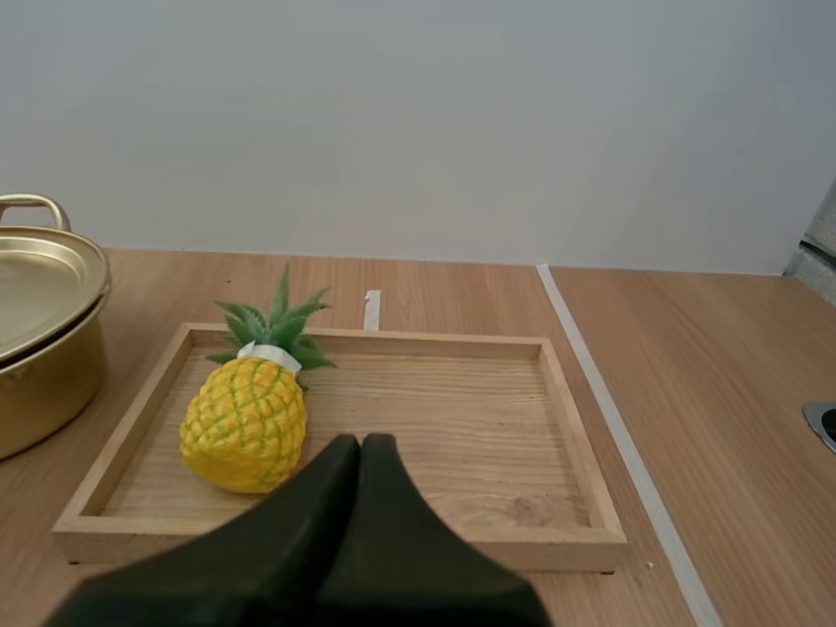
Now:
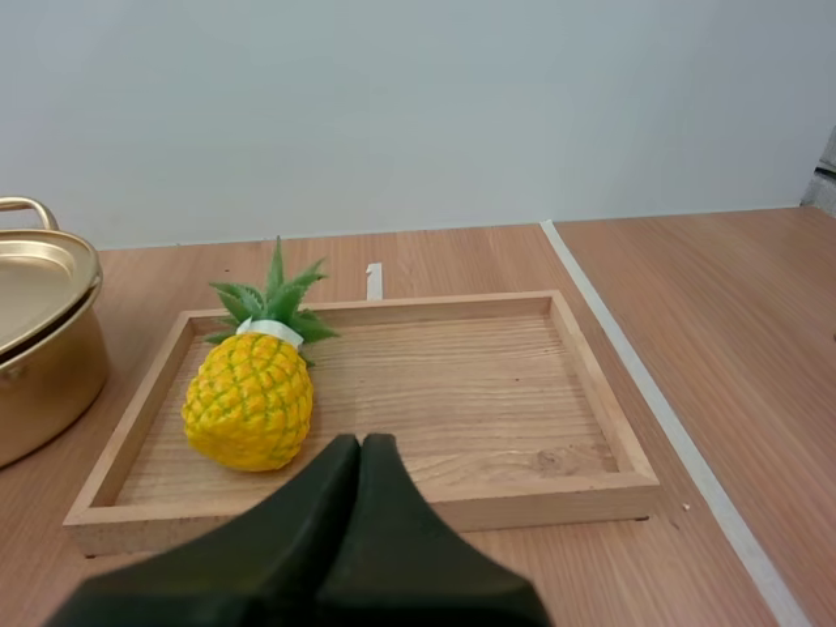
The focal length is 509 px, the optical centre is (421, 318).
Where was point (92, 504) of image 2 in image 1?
[81, 513]
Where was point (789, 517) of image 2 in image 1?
[744, 585]
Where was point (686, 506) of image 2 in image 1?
[650, 564]
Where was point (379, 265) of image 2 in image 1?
[378, 293]
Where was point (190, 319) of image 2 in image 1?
[190, 331]
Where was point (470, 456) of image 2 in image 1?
[451, 496]
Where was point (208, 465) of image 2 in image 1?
[197, 481]
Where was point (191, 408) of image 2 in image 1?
[190, 428]
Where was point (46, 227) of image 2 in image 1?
[59, 228]
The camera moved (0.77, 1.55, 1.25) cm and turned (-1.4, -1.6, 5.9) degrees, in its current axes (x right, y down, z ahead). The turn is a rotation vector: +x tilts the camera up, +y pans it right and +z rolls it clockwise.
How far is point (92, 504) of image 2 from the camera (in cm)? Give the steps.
Same point in image 1: (81, 513)
Lens distortion: small
Corrected for the turn = (81, 513) rotated by (1.4, 1.6, -5.9) degrees = (125, 528)
Disparity in x = 125 - 92 = 33 px
Pixels from centre = 125 - 421 = -296 px
Depth = (focal length * move right - pixels from centre * move ahead) / disparity = (509 * 0.77 - (-296) * 1.25) / 33 = (391.93 - (-370)) / 33 = 761.93 / 33 = 23.1 cm
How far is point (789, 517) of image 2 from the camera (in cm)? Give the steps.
Same point in image 1: (744, 585)
Lens distortion: small
Corrected for the turn = (744, 585) rotated by (1.4, 1.6, -5.9) degrees = (786, 539)
Disparity in y = 539 - 517 = 22 px
Pixels from centre = 539 - 318 = 221 px
Depth = (focal length * move down - pixels from centre * move ahead) / disparity = (509 * 1.55 - 221 * 1.25) / 22 = (788.95 - 276.25) / 22 = 512.7 / 22 = 23.3 cm
